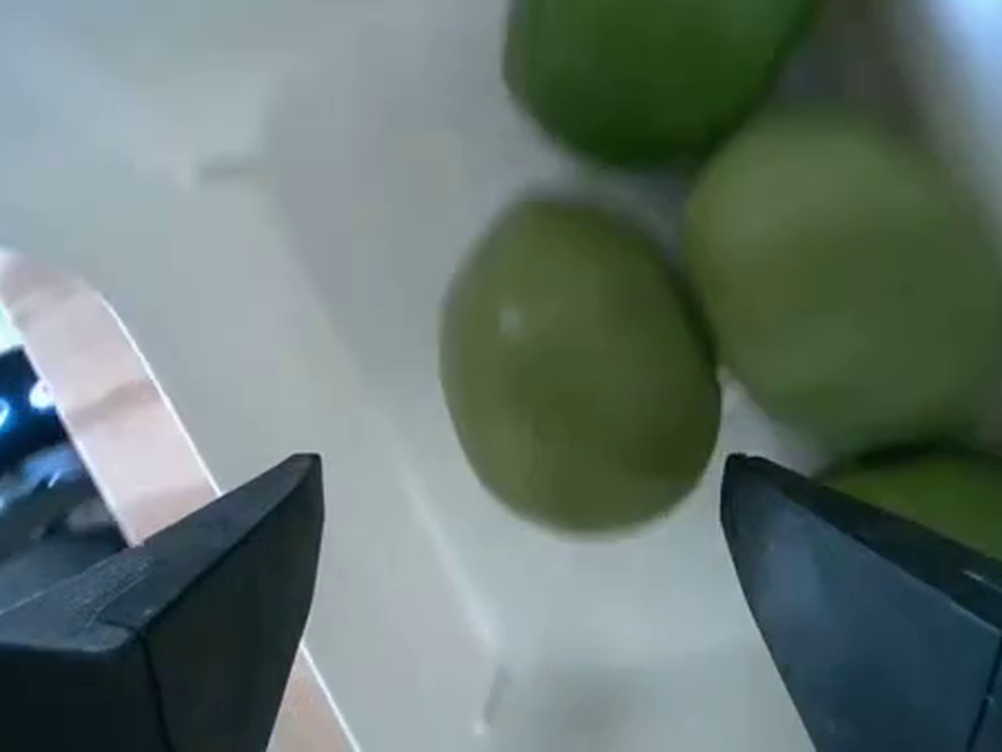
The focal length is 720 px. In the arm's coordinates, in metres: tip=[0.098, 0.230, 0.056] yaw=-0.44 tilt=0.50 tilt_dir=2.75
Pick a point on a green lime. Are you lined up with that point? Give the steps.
Green lime: at (577, 364)
Spot straight below the gripper: (560, 448)
Offset right in the picture ≈ 0.002 m
Offset up in the picture ≈ 0.015 m
Picture right, in the arm's axes = (cos(yaw), sin(yaw)) = (cos(-0.44), sin(-0.44)) = (0.905, -0.426)
Picture up, in the arm's axes = (-sin(yaw), cos(yaw)) = (0.426, 0.905)
Move = offset right * picture right + offset up * picture up = 0.002 * (0.905, -0.426) + 0.015 * (0.426, 0.905) = (0.008, 0.013) m
Goal = tip + move = (0.098, 0.230) + (0.008, 0.013) = (0.106, 0.243) m
Length of the move = sqrt(0.008^2 + 0.013^2) = 0.015 m
Lined up (within 0.02 m)? 0.015 < 0.02, so yes
